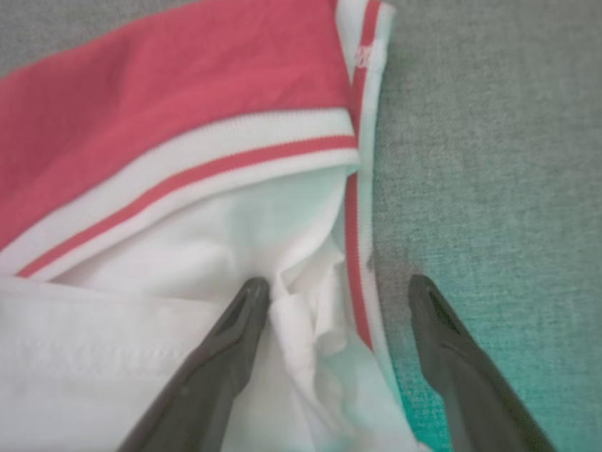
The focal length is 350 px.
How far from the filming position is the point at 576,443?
0.085m

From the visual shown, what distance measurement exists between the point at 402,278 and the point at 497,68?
6.6 centimetres

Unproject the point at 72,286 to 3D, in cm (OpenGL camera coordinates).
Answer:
(-6.4, -1.7, -10.2)

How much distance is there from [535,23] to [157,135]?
0.364ft

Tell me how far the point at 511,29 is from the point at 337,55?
5.3 centimetres

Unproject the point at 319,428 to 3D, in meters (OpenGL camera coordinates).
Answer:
(0.005, -0.051, -0.083)

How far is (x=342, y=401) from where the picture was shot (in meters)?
0.089

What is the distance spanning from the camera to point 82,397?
0.092 meters

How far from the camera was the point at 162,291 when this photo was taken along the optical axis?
0.097 meters

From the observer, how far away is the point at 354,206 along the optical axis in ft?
0.314

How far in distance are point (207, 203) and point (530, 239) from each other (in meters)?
0.088

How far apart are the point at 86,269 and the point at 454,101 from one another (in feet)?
0.373

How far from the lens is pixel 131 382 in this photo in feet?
0.306

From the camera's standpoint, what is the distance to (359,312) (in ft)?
0.305

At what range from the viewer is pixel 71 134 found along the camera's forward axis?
4.17 inches

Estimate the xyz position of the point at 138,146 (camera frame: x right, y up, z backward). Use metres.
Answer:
(-0.043, 0.021, -0.099)

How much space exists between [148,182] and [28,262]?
0.146 feet

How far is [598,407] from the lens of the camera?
0.085 metres
